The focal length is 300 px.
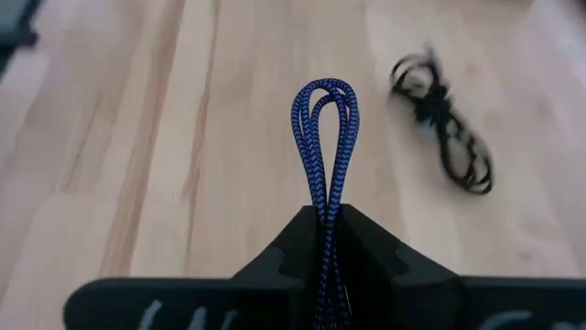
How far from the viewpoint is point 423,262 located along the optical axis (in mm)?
64

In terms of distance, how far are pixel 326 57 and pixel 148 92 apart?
0.198m

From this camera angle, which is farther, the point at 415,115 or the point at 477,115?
the point at 477,115

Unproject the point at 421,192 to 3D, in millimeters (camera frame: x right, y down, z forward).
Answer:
(115, 23, 268)

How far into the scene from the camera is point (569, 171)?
0.279 metres

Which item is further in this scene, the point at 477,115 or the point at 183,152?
the point at 477,115

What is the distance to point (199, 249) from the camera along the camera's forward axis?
24.1 centimetres

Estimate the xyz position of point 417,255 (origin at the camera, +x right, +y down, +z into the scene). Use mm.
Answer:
(28, 20, 68)

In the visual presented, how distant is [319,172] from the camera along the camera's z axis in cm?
10.7

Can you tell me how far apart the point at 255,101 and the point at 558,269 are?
30.6cm

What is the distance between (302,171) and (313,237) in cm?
19.5

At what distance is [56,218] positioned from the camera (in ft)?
0.822

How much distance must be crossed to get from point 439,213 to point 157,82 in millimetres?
311

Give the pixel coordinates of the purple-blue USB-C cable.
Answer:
(326, 128)

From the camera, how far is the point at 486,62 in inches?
13.37

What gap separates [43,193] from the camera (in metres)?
0.260

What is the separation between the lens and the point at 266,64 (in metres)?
0.332
